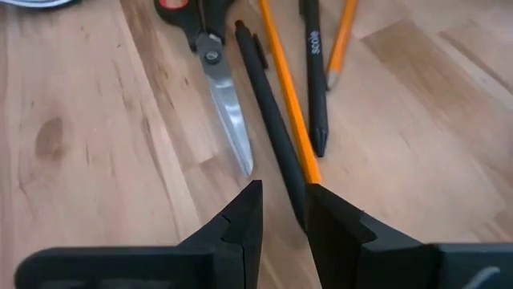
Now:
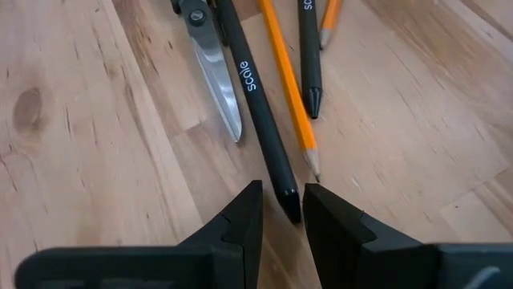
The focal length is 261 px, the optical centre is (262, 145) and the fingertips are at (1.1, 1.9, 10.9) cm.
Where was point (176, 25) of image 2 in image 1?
[192, 63]
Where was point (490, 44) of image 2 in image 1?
[485, 89]
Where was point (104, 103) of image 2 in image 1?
[122, 135]
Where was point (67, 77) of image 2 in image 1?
[88, 108]
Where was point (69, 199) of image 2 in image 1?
[85, 228]
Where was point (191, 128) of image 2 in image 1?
[205, 162]
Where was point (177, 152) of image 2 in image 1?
[190, 186]
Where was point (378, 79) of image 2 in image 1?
[381, 119]
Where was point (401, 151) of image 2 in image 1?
[405, 191]
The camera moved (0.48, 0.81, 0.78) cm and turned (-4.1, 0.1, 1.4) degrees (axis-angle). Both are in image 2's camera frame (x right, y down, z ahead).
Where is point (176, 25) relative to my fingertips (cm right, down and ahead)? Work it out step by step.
Match in image 1: (192, 63)
Lens distortion: small
Without the rotation = (192, 63) rotated by (4.1, -0.1, -1.4) degrees = (187, 44)
Parallax in y = 44 - 25 = 19 px
Pixels from centre = 44 - 145 = -101 px
Depth = (focal length · move down - pixels from centre · move ahead) / parallax = (261 · 0.81 - (-101) · 0.78) / 19 = (211.41 - (-78.78)) / 19 = 290.19 / 19 = 15.3 cm
Right of the camera = (x - centre x) · depth / focal length = (176 - 262) · 15.3 / 261 = -5.0 cm
Down from the camera = (y - centre y) · depth / focal length = (25 - 145) · 15.3 / 261 = -7.0 cm
Offset = (right, down, depth) - fingertips = (-5.0, -7.0, 15.3) - (1.1, 1.9, 10.9) = (-6.1, -8.9, 4.4) cm
Would closing now pinch that exact spot? no
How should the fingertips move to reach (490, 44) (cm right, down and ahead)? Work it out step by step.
Match in image 1: (485, 89)
Lens distortion: small
Without the rotation = (485, 89) rotated by (4.1, -0.1, -1.4) degrees = (487, 64)
Parallax in y = 64 - 44 = 20 px
Pixels from centre = 64 - 145 = -81 px
Depth = (focal length · move down - pixels from centre · move ahead) / parallax = (261 · 0.81 - (-81) · 0.78) / 20 = (211.41 - (-63.18)) / 20 = 274.59 / 20 = 13.7 cm
Right of the camera = (x - centre x) · depth / focal length = (490 - 262) · 13.7 / 261 = 12.0 cm
Down from the camera = (y - centre y) · depth / focal length = (44 - 145) · 13.7 / 261 = -5.3 cm
Offset = (right, down, depth) - fingertips = (12.0, -5.3, 13.7) - (1.1, 1.9, 10.9) = (10.9, -7.2, 2.8) cm
Would closing now pinch that exact spot? no
